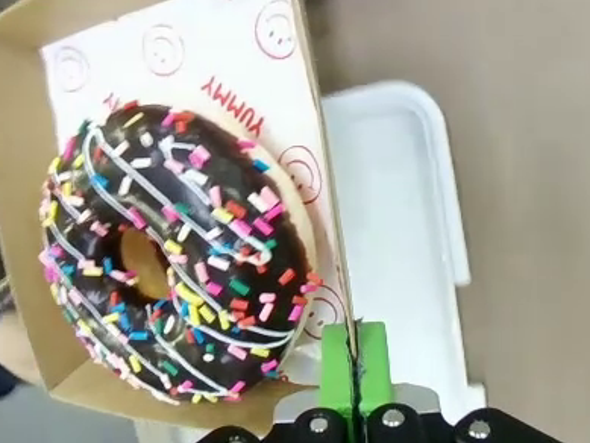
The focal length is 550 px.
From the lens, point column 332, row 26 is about 50 cm away.
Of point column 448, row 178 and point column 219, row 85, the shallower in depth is point column 219, row 85.
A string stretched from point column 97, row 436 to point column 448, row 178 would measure 215 cm.
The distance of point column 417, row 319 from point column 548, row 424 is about 17 cm.
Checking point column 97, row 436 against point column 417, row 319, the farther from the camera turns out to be point column 97, row 436.
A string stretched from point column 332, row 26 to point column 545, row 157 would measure 23 cm.
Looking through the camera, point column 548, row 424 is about 47 cm away.
